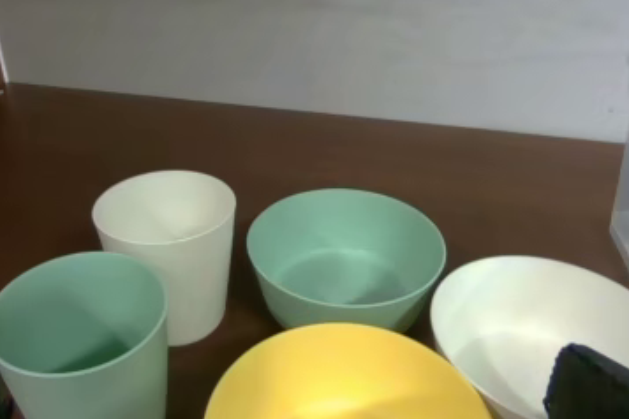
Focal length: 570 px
Question: My fingers vs the yellow bowl at pixel 346,414: how far apart, left to right (millimeters)?
Answer: right: 32 mm

Question: How far must you still advance to be level with the yellow bowl at pixel 346,414 (millimeters)?
Answer: ~135 mm

Question: How far should the fingers shift up or down, in the wrist frame, to be in line with the yellow bowl at pixel 346,414 (millimeters)?
Answer: down: 161 mm

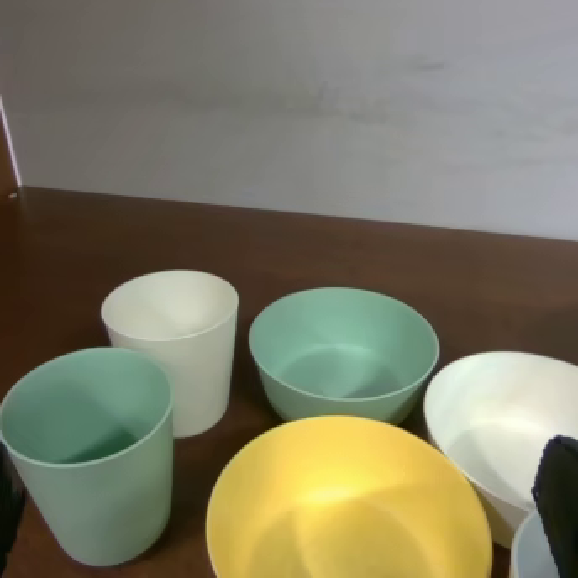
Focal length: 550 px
Question: My fingers vs the yellow bowl at pixel 343,503: how far apart, left to right (millimeters)?
Answer: right: 32 mm

Question: How far must you still advance to be level with the white bowl at pixel 508,399 (millimeters)?
Answer: ~203 mm

Question: How far should the fingers shift up or down, in the wrist frame, to be in line with the yellow bowl at pixel 343,503 (millimeters)?
Answer: down: 161 mm

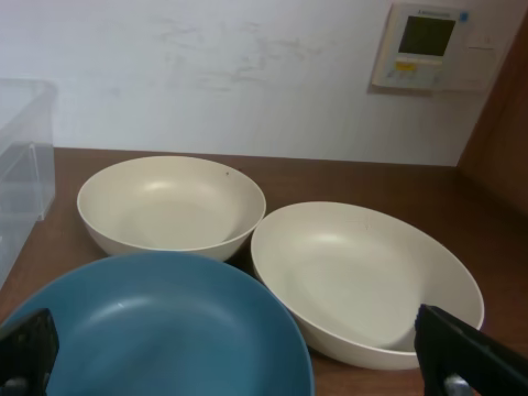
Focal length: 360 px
Question: My fingers vs the blue bowl at pixel 173,326: how far apart, left to right (millimeters)?
Answer: left: 45 mm

Question: How far must you still advance to be level with the white bowl at pixel 178,204 (millimeters)?
Answer: ~346 mm

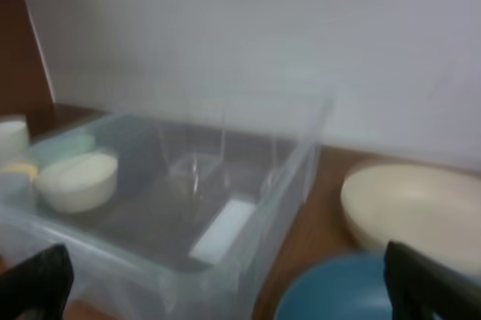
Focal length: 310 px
Question: My fingers vs the blue bowl at pixel 338,292: how far apart, left to right (millimeters)?
Answer: right: 100 mm

Question: How far must you still advance to be level with the white bowl at pixel 76,181 (millimeters)?
Answer: ~253 mm

